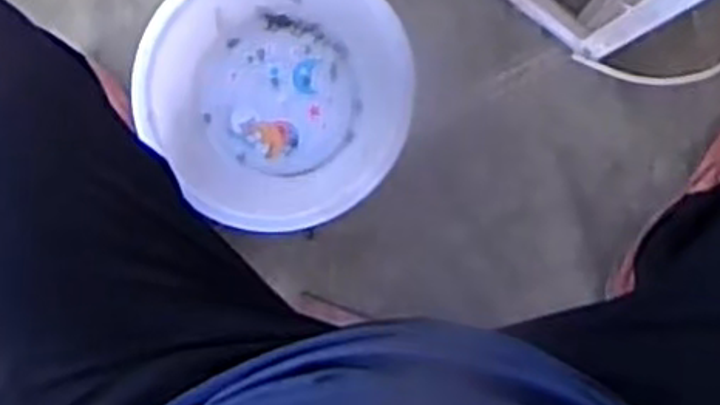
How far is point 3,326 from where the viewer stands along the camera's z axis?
49.6cm

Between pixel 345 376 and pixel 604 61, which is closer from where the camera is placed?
pixel 345 376

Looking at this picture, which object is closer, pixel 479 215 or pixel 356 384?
pixel 356 384

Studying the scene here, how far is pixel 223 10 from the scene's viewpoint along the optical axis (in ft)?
3.10

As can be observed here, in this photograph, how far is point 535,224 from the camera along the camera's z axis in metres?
0.97

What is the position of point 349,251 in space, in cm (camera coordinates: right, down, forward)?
(-1.1, 4.5, 95.7)

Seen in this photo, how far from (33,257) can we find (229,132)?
1.513 ft

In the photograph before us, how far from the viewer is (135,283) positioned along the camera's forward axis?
52.6 cm

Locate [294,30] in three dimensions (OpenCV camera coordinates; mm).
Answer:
(-65, -171, 967)

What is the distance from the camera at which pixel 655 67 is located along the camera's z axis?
37.09 inches

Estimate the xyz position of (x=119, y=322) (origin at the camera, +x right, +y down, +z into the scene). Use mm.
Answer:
(-126, 62, 519)

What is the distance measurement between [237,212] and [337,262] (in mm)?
107

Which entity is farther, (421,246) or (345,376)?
(421,246)

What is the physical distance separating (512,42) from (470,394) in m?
0.56

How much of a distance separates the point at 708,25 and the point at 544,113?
167mm

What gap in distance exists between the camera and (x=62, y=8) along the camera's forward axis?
3.207 ft

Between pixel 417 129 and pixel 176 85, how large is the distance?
23.5 cm

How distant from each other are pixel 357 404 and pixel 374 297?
0.52 metres

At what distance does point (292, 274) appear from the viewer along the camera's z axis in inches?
37.18

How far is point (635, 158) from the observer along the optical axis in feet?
3.14

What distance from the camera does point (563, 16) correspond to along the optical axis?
3.095 ft
